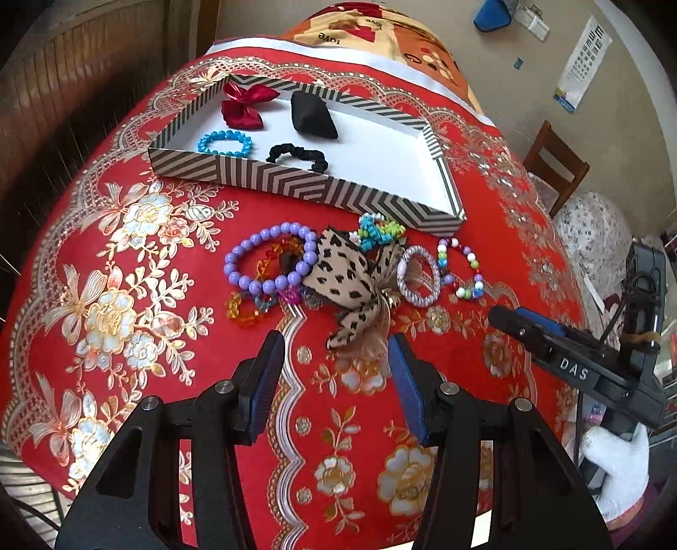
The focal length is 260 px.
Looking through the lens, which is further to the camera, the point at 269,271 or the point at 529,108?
the point at 529,108

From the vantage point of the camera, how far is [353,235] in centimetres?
22.9

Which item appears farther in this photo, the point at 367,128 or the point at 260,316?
the point at 367,128

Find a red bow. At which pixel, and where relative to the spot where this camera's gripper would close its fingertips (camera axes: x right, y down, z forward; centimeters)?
[243,105], offset (-12.0, -25.9, 14.2)

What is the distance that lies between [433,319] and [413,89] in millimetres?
496

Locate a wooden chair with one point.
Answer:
(554, 165)

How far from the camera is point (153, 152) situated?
18.2 cm

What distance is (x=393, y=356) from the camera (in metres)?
0.113

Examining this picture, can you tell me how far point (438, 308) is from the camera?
228 millimetres

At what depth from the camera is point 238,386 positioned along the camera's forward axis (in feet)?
0.258

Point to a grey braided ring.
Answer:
(418, 275)

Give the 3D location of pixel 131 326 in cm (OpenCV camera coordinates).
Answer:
(-15.0, 3.6, 14.7)

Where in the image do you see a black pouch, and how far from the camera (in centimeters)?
(313, 114), 27.6 centimeters

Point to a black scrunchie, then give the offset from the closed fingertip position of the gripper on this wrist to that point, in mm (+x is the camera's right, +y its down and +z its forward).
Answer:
(295, 154), offset (-43, -171, 134)

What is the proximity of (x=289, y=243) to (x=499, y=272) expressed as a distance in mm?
259

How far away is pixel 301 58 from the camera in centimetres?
38.1

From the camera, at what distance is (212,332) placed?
0.166 metres

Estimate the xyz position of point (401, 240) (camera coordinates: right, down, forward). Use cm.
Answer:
(6.3, -3.5, 24.1)

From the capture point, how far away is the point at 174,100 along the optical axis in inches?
11.37

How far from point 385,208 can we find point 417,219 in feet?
0.120

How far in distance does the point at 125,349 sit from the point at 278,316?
4.82 inches

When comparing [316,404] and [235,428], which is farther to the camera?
[316,404]

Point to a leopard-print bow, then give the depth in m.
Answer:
(347, 275), 0.173 m
